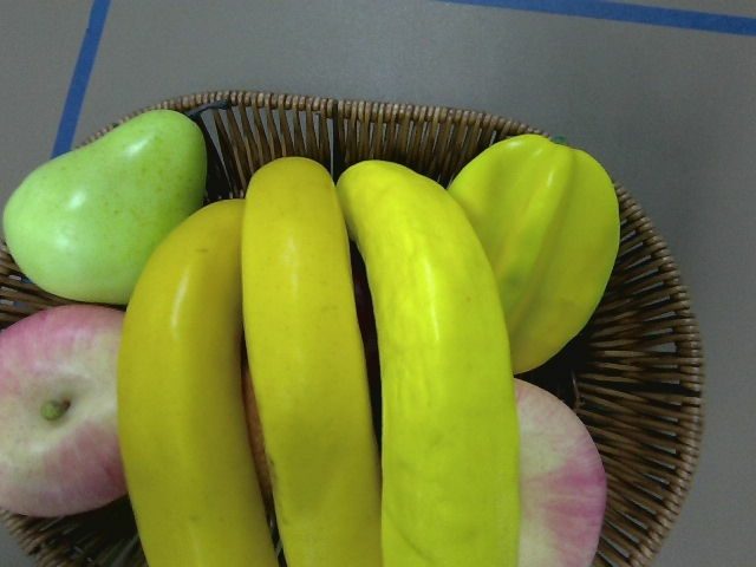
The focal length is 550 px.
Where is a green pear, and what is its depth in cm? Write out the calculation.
Position in the image: (88, 217)
Endpoints: (39, 286), (175, 111)
Apparent span = √((175 - 39)² + (286 - 111)²) = 222 px
Physical span ≈ 9.1 cm
Distance = focal length · physical span / apparent span = 550 · 9.1 / 222 = 22.5 cm
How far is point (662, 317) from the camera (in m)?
0.234
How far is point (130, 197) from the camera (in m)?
0.214
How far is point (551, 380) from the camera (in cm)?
25.7
